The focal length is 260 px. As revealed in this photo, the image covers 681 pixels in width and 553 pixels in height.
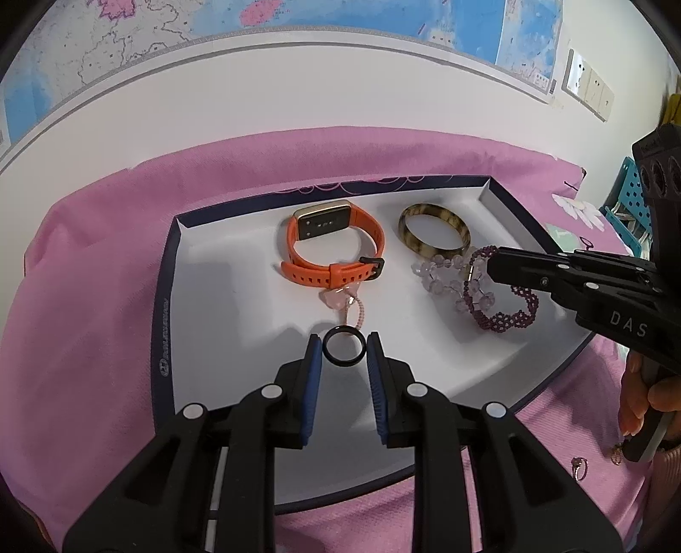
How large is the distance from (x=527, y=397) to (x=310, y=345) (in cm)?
11.4

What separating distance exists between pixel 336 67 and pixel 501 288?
0.249 metres

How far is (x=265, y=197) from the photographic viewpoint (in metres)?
0.182

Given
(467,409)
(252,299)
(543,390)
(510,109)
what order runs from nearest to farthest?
1. (467,409)
2. (543,390)
3. (252,299)
4. (510,109)

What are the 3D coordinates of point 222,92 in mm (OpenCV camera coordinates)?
(-115, -175, 186)

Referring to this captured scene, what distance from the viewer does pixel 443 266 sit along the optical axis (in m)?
0.177

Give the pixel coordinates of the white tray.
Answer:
[204, 272]

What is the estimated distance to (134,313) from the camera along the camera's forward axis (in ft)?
0.464

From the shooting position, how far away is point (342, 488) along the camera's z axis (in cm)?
9.4

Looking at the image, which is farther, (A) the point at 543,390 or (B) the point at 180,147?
(B) the point at 180,147

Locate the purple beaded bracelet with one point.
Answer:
[506, 317]

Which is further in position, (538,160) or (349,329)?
(538,160)

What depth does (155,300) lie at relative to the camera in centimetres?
11.7

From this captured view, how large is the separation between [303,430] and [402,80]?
31.0cm

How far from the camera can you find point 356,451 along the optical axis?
4.21 inches

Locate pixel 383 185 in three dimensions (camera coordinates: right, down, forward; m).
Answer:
(0.034, -0.074, 0.207)

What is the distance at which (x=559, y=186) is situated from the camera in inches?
14.08

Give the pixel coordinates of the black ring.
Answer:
(344, 340)

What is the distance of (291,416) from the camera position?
72 millimetres

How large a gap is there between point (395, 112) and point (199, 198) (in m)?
0.233
